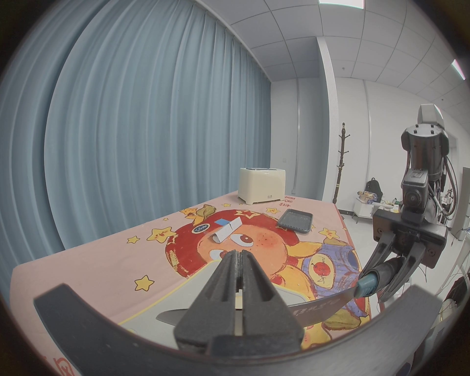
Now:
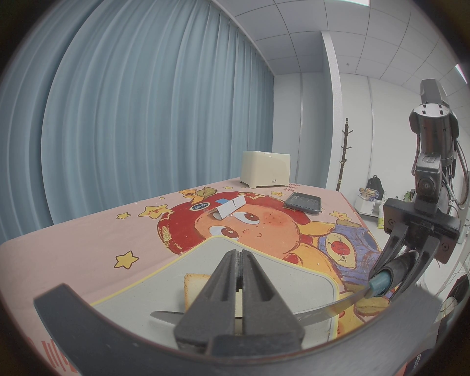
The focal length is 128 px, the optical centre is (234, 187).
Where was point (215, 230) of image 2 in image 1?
[215, 253]
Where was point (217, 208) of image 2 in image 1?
[216, 230]
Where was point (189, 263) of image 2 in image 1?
[194, 285]
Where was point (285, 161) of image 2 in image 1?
[280, 177]
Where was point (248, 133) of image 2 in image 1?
[246, 141]
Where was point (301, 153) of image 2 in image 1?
[299, 159]
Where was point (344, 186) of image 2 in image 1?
[342, 190]
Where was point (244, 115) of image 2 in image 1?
[242, 124]
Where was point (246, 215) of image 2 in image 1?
[241, 237]
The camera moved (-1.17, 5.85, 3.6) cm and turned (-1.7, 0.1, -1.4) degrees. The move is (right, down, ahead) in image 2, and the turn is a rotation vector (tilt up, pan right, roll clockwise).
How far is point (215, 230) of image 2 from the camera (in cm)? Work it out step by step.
In image 1: (215, 253)
Lens distortion: too large to triangulate
Depth ≈ 23.2 cm
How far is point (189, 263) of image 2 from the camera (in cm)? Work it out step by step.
In image 1: (194, 285)
Lens distortion: too large to triangulate
Depth ≈ 14.4 cm
